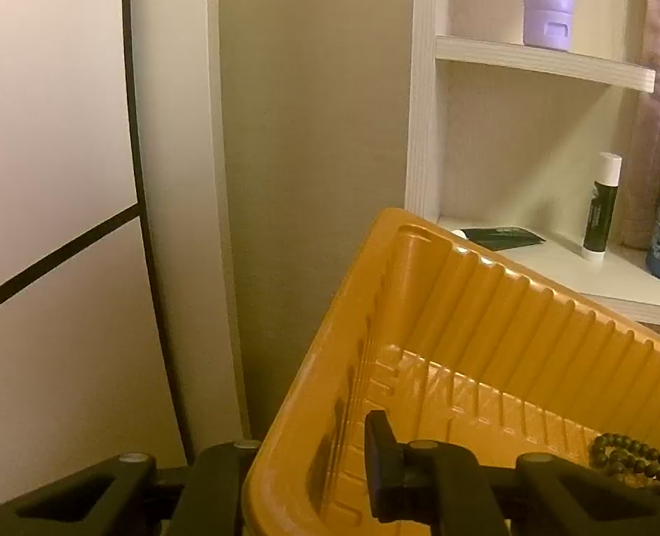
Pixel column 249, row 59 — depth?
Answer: 36.8 cm
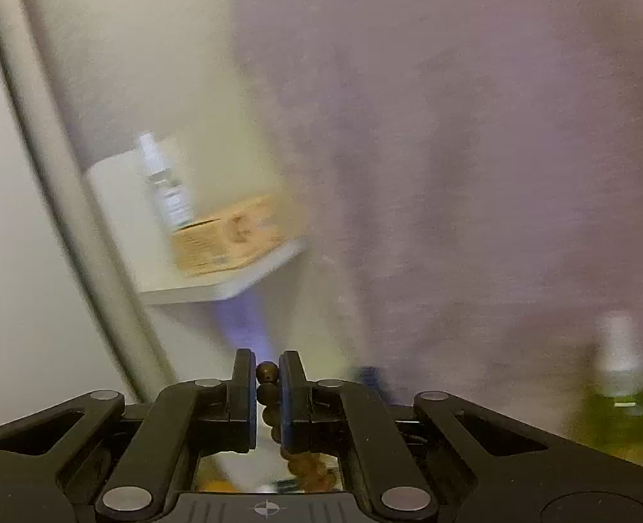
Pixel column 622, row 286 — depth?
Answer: 25.1 cm
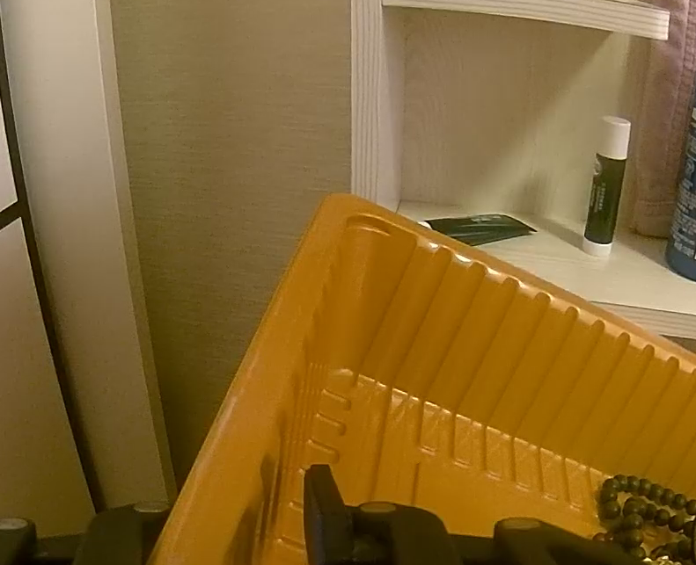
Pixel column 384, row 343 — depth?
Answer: 26.9 cm
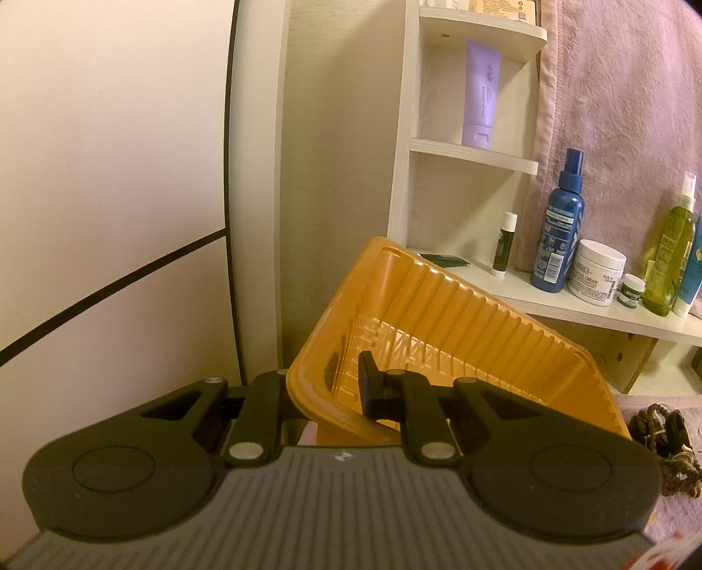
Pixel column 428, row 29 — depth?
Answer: 24.1 cm
